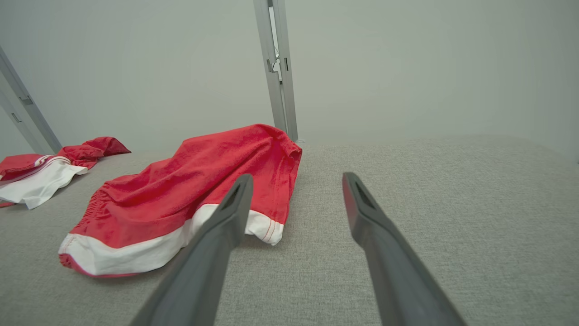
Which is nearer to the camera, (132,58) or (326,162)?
(326,162)

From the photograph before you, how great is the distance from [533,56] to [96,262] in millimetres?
988

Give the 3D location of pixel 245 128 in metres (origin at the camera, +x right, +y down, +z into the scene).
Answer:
(-0.054, -0.041, 0.276)

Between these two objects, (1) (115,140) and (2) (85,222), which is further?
(1) (115,140)

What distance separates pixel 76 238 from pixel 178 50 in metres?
0.633

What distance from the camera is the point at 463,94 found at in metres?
0.638

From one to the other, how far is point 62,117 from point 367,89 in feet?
3.835

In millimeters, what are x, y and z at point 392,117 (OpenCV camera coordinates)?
(325, -139, 699)

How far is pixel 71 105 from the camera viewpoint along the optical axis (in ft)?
2.724

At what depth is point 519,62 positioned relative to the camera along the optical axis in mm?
576

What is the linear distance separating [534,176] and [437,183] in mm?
139

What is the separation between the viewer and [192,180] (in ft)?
0.764

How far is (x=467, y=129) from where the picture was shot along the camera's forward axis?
2.245 ft

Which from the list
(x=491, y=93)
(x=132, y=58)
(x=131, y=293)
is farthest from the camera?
(x=132, y=58)

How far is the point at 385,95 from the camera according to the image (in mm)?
670

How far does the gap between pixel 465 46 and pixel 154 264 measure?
2.664 ft

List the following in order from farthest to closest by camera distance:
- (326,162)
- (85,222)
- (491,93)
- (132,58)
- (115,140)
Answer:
(132,58), (491,93), (115,140), (326,162), (85,222)

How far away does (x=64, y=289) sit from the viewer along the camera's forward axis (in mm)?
218

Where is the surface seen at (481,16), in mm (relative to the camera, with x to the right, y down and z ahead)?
(488, -369, 540)

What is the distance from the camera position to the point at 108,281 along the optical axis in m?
0.221

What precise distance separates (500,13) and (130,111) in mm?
1168

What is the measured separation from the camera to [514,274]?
0.604 ft

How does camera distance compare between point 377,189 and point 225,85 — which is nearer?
point 377,189
